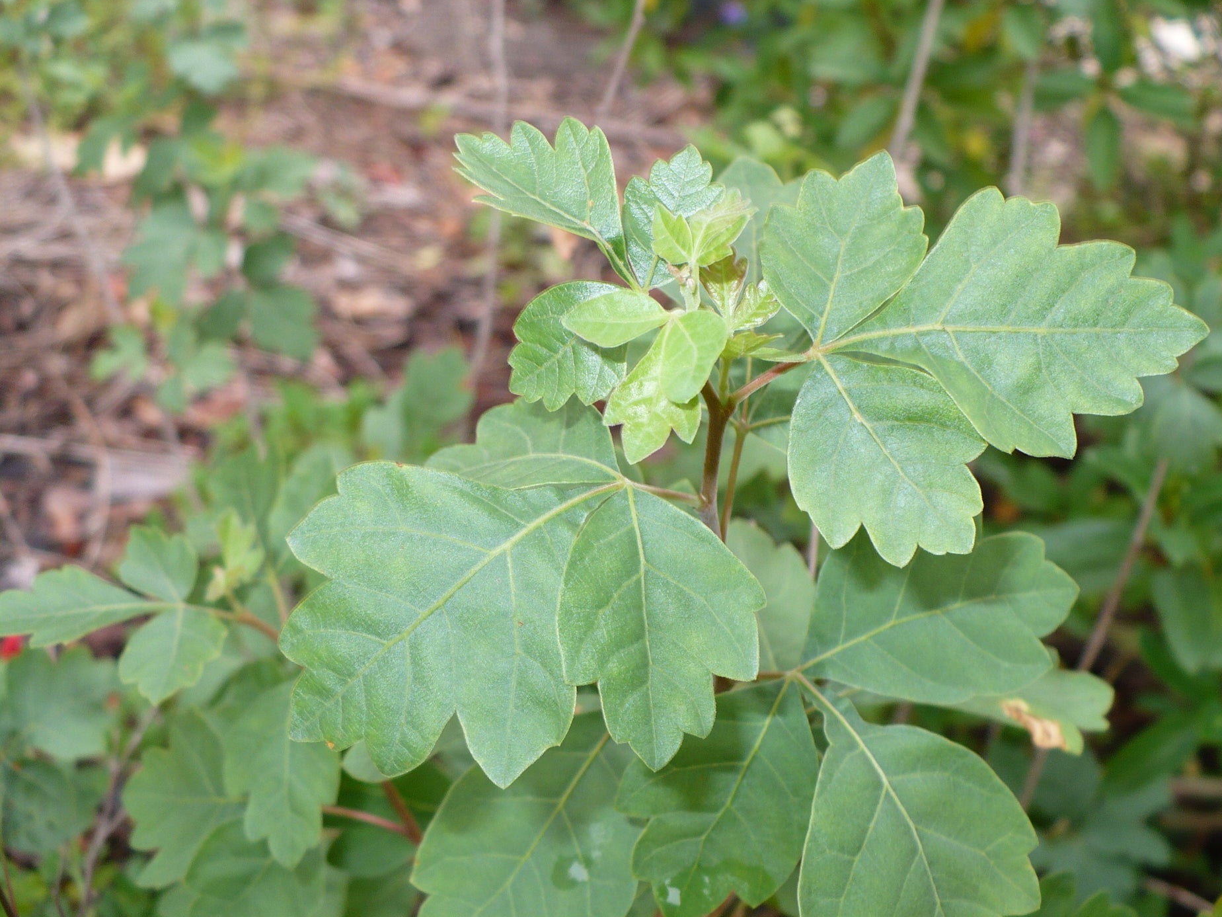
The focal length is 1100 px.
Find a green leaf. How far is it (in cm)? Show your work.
Position in the image: (1031, 326)
Edge pixels: (899, 295), (1183, 353)
Span in pixels = √((1183 - 899)² + (353 - 295)²) = 290 px
Physical span ≈ 4.0 cm
Distance = focal length · physical span / span in pixels = 1100 · 4.0 / 290 = 15.2 cm
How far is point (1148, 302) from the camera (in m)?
0.150
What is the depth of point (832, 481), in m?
0.150
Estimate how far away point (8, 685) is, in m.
0.228
